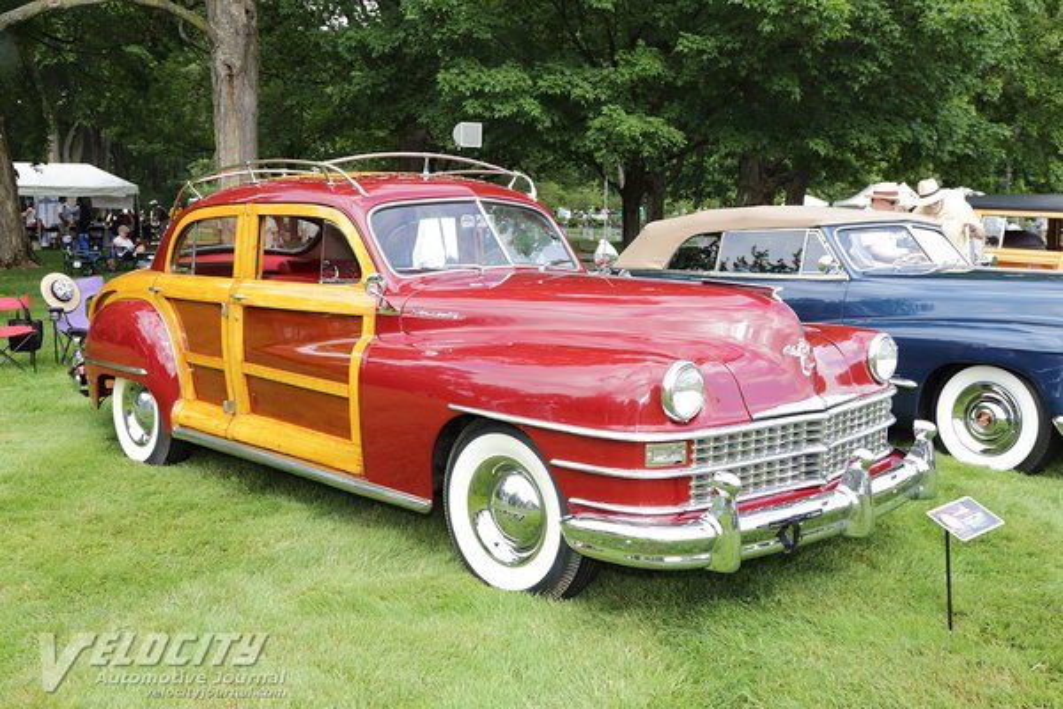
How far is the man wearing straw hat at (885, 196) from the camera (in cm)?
926.6
